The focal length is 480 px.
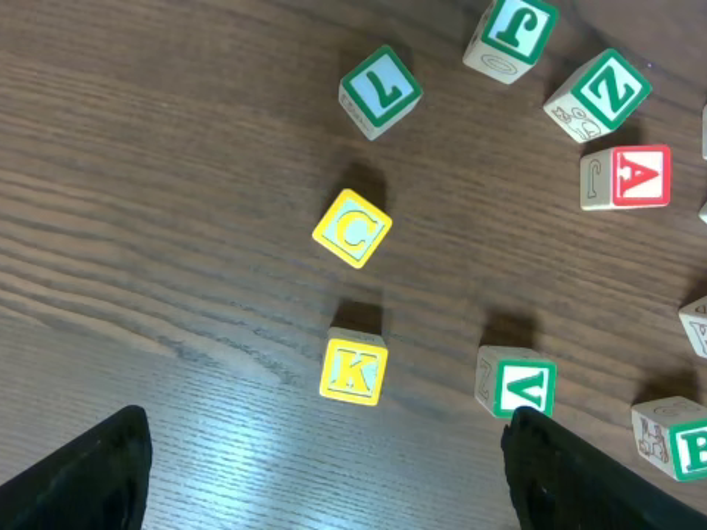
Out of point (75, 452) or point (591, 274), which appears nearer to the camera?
point (75, 452)

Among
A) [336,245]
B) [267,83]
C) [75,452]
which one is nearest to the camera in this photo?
[75,452]

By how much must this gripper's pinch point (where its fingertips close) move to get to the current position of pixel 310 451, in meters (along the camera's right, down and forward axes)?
(-0.018, 0.072, 0.176)

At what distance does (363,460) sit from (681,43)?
0.290 metres

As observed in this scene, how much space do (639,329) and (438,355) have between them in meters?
0.115

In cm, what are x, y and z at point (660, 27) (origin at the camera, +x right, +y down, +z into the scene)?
(16.7, -13.0, 26.9)

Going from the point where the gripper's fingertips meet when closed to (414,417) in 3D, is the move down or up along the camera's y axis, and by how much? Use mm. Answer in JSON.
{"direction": "down", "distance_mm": 53}

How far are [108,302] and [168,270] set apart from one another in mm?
39

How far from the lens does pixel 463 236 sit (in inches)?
10.59

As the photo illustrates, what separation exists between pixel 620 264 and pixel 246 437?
23.2 cm

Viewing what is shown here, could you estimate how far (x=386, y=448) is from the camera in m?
0.274

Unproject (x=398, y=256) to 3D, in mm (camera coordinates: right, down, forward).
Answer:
(24, -4, 267)

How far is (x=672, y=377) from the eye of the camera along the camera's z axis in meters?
0.281

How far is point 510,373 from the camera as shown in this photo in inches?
9.60

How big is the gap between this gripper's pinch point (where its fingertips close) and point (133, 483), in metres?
0.036

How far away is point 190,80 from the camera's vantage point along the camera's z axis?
255 millimetres

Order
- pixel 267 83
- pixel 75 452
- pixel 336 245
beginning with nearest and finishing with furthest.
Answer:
pixel 75 452
pixel 336 245
pixel 267 83

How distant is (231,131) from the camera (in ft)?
0.846

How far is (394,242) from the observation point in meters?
0.267

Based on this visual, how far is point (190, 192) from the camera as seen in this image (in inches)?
10.17

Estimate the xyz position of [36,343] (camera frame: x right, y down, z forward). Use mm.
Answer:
(-179, 45, 258)

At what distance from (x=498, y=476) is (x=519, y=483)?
0.210 metres

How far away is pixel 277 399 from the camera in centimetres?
26.8

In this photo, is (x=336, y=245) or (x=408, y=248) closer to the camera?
(x=336, y=245)

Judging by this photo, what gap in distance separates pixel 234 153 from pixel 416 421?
0.594ft

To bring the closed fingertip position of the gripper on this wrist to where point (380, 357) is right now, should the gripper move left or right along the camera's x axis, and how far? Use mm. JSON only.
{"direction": "right", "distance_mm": 20}

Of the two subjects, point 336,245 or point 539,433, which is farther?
point 336,245
